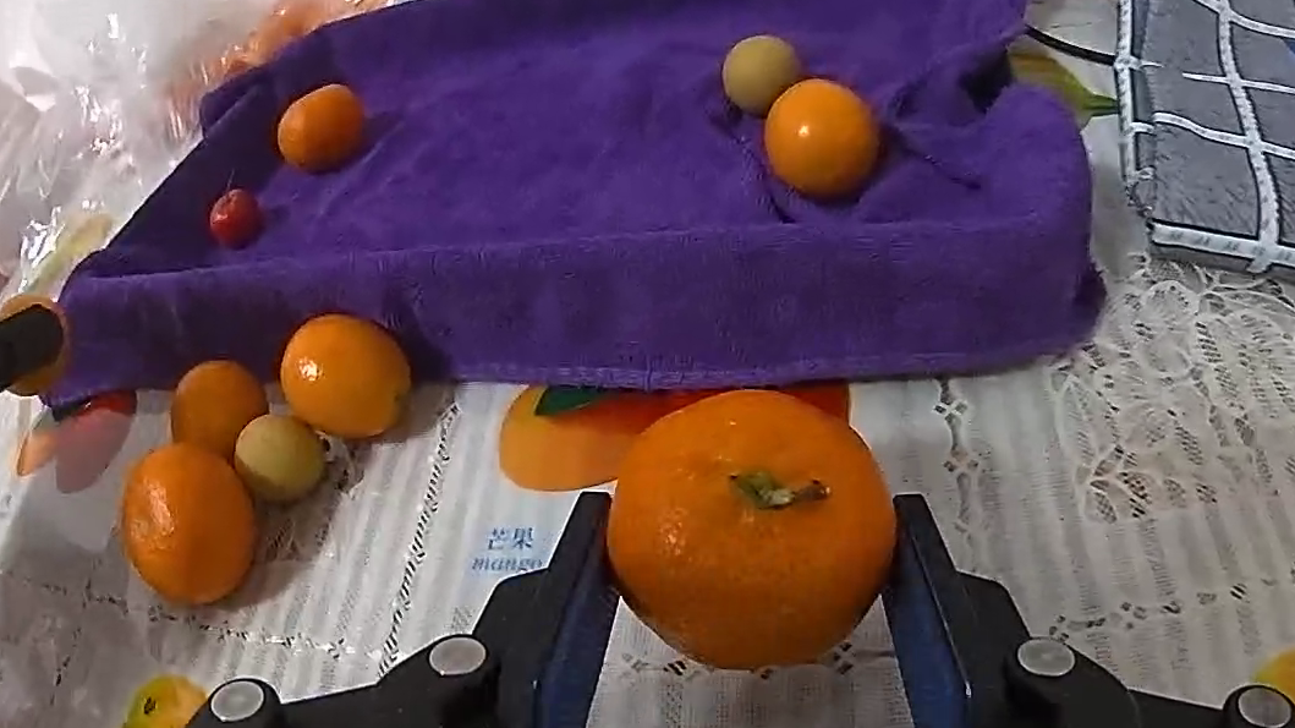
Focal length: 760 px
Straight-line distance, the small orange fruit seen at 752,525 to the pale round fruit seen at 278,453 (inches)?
About 5.2 in apart.
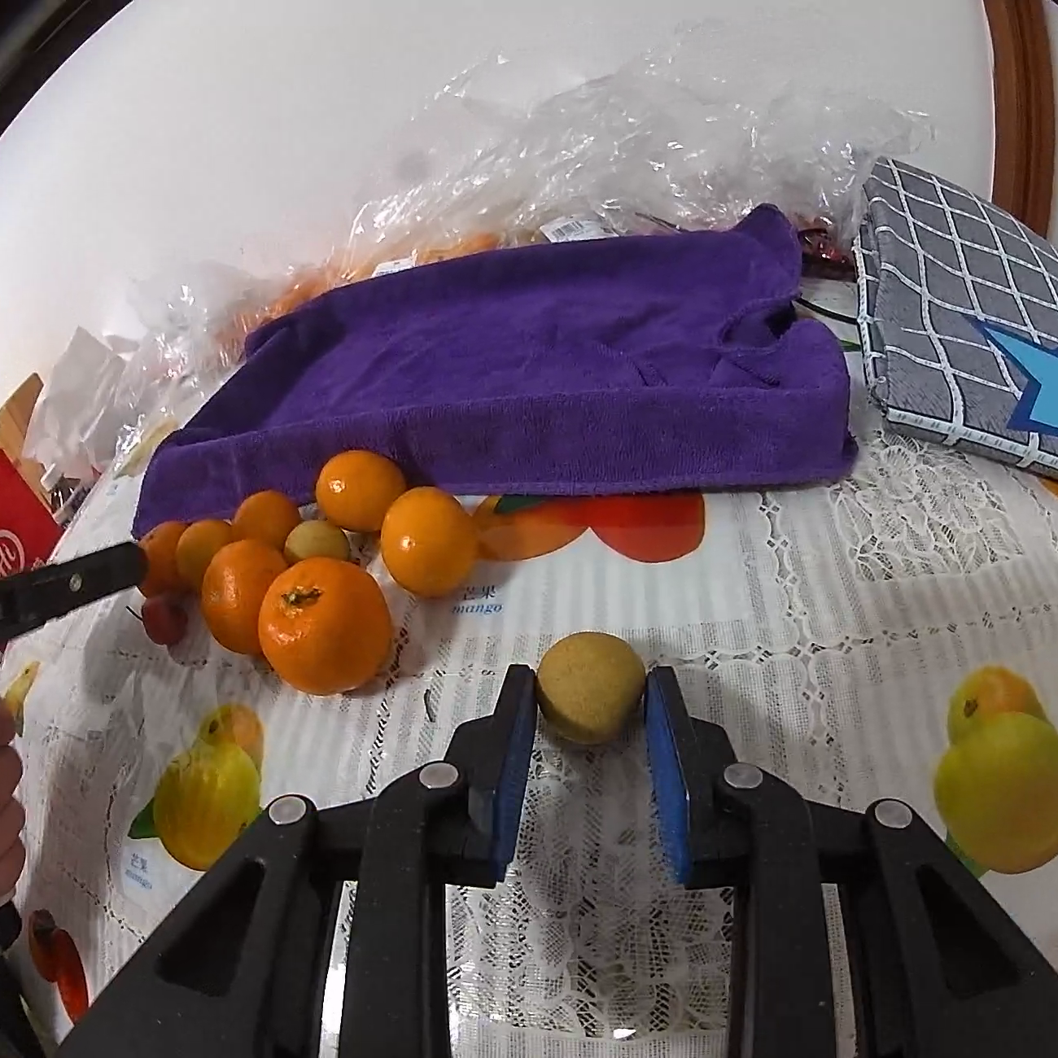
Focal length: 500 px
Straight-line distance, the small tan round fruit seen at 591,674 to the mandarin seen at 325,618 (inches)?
About 2.9 in apart.
